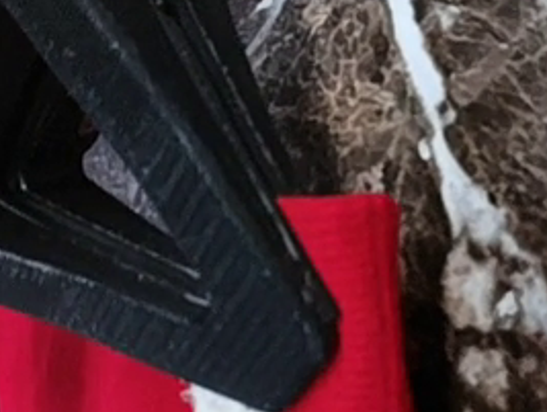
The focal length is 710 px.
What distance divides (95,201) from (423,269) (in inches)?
2.21

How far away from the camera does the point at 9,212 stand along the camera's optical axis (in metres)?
0.10

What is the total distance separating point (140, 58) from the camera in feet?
0.26

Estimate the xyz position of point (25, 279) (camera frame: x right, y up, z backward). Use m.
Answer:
(-0.034, -0.010, -0.093)

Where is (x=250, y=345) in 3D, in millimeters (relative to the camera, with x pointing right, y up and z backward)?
(-3, -17, -86)

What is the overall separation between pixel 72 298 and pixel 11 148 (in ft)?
0.10

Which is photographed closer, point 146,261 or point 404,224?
point 146,261

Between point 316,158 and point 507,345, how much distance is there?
5.5 centimetres

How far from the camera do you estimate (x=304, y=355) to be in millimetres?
84

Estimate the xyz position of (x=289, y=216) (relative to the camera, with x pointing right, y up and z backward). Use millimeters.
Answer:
(2, -1, -87)

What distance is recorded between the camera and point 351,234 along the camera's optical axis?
0.281 ft

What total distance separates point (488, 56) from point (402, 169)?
0.083 feet

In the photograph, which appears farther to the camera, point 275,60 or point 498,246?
point 275,60

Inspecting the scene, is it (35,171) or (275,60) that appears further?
(275,60)

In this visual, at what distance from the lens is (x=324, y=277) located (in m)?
0.09

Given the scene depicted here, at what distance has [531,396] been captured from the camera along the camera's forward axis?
98 mm

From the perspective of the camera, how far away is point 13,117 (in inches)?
4.12

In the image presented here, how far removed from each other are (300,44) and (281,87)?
1.0 cm

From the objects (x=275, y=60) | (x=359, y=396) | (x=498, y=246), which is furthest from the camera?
(x=275, y=60)

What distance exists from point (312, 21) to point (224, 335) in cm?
8.4

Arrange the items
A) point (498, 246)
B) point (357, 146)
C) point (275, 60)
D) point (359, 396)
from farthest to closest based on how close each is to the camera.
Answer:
point (275, 60) → point (357, 146) → point (498, 246) → point (359, 396)

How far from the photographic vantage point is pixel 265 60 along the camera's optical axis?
0.16 metres

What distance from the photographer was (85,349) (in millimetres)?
188
